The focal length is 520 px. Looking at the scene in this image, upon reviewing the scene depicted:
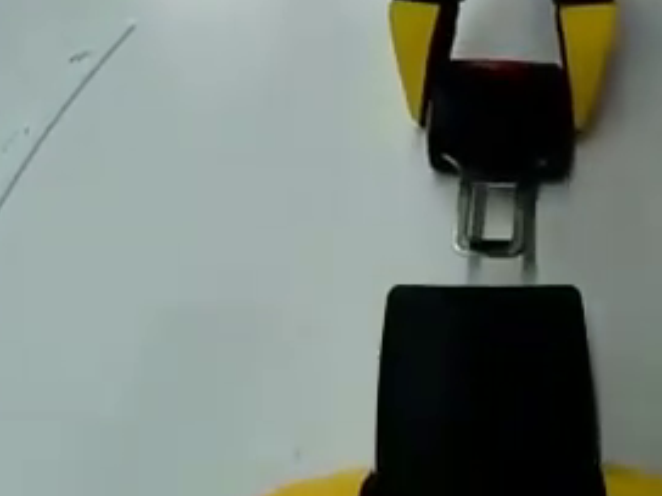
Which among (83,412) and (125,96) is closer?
(83,412)

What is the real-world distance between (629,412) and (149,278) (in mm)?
170

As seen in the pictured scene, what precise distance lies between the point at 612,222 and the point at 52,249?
0.772 feet

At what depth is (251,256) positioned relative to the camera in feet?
0.604

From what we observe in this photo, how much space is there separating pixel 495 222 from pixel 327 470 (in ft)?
0.315

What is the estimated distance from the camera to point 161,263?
0.193m

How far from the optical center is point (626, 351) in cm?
12.9

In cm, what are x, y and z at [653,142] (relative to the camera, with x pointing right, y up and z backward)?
(12.5, 4.2, -17.0)

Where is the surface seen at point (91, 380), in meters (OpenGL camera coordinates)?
(-0.090, -0.047, -0.171)

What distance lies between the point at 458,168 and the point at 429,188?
14 millimetres

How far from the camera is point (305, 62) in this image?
25.0 centimetres

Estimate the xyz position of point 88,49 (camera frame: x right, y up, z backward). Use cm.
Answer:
(-19.1, 14.0, -33.9)

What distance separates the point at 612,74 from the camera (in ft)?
0.650

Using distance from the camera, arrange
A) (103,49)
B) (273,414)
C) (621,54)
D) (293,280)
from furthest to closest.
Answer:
1. (103,49)
2. (621,54)
3. (293,280)
4. (273,414)

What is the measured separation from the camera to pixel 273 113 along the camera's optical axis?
230 mm

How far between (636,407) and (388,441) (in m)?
0.072

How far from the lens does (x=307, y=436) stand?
141 mm

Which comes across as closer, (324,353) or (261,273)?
(324,353)

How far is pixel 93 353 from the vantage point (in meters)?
0.177

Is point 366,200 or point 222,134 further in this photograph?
point 222,134

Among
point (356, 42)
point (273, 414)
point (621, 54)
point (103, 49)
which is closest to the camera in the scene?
point (273, 414)

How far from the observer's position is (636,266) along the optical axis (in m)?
0.143

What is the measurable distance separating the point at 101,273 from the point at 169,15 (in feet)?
0.718
